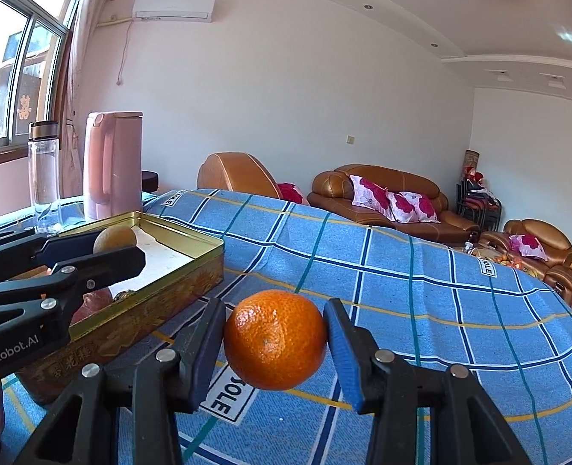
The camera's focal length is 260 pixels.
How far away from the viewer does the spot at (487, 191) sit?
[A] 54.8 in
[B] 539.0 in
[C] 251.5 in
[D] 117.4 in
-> D
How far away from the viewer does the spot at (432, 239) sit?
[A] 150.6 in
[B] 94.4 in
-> B
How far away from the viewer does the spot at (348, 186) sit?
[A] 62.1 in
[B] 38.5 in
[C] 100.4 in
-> C
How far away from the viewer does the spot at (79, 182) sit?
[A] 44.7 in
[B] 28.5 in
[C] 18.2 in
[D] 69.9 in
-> D
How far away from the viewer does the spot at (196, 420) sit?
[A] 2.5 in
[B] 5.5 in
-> B
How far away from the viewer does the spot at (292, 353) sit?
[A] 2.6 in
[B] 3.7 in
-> B
